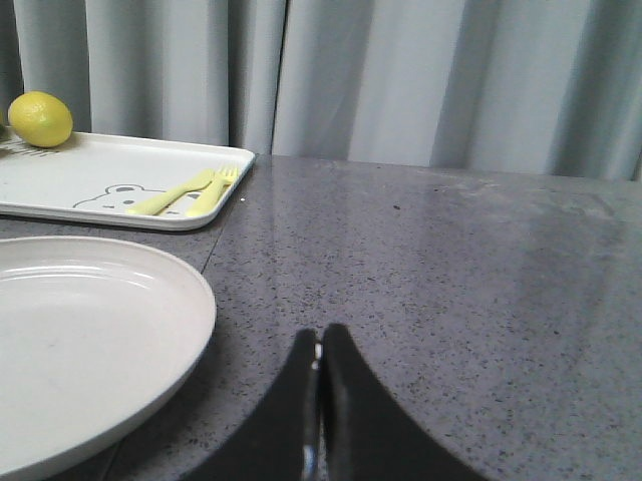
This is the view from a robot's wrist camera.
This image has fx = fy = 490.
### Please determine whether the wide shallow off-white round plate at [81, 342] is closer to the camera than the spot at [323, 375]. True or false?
false

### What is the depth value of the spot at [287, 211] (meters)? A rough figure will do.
0.49 meters

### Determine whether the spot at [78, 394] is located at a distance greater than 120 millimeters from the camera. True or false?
true

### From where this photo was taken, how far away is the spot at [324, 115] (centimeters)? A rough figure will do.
71 centimeters

